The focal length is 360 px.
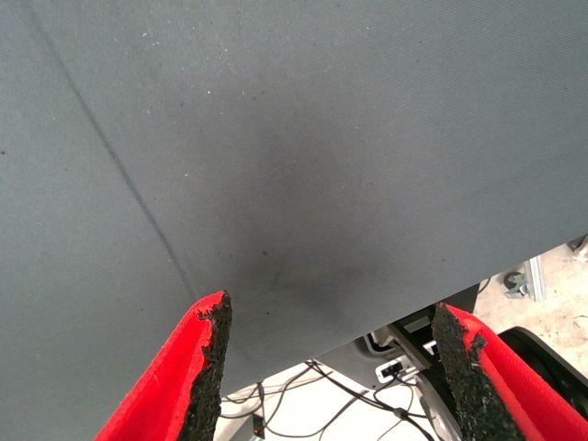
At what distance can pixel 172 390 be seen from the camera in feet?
0.222

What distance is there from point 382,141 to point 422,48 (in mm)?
49

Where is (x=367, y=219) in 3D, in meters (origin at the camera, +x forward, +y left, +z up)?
(0.202, -0.038, 0.003)

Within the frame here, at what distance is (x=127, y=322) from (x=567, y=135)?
0.274m

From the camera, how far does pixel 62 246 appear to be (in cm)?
17.8

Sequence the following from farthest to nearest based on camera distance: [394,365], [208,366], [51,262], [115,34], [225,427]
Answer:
[225,427], [394,365], [51,262], [115,34], [208,366]

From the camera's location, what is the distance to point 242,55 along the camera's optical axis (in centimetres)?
16.5

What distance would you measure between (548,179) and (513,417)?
0.199m

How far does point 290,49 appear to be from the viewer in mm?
168

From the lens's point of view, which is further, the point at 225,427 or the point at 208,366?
the point at 225,427

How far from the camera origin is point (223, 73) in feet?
0.545

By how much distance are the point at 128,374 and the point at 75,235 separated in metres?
0.087

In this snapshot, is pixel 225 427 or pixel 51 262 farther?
pixel 225 427

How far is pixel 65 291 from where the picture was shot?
0.607 feet

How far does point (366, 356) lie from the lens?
884 mm

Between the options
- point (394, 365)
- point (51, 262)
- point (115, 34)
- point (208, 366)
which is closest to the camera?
point (208, 366)

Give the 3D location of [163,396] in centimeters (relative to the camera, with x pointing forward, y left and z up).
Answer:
(6.6, 2.6, -3.2)

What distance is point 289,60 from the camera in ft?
0.555

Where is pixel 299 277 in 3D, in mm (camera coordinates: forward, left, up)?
(205, 0, -31)

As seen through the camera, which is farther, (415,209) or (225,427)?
(225,427)

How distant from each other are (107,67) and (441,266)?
0.207 m

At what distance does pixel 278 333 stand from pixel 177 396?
151mm

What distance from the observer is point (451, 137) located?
0.196 m
